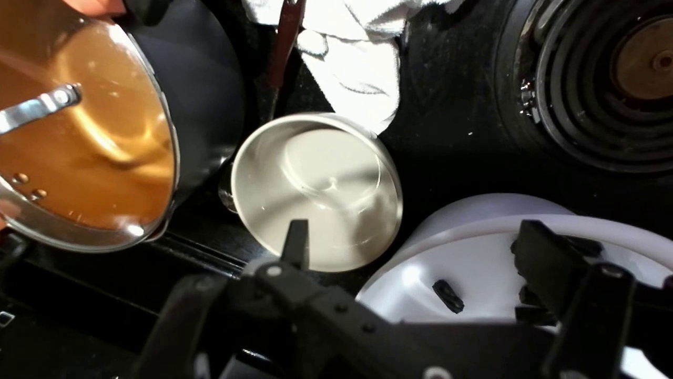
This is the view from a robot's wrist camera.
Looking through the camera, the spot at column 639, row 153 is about 33.3 cm away.
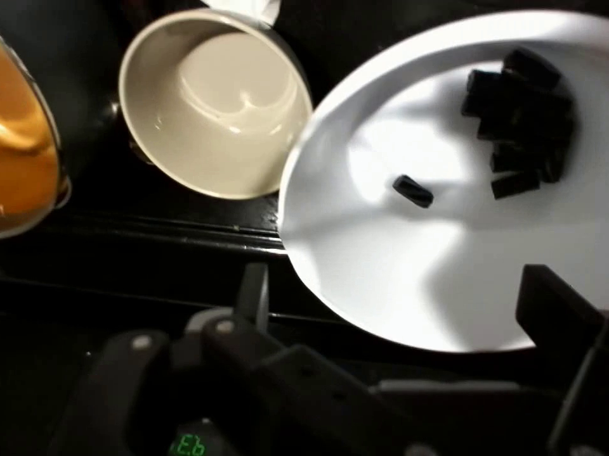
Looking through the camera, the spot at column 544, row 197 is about 43.0 cm away.
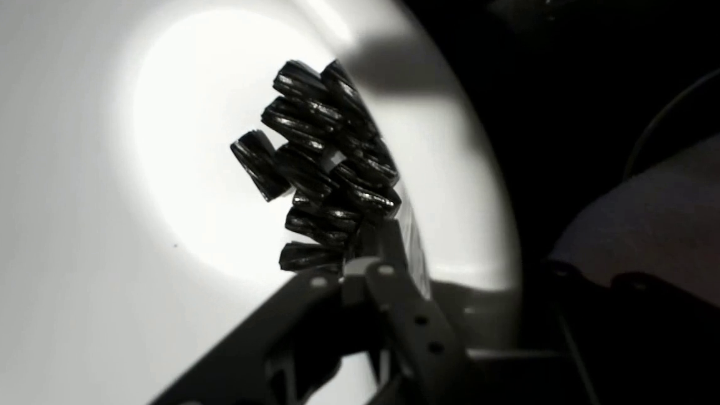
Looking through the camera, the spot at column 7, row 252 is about 22.0 cm away.
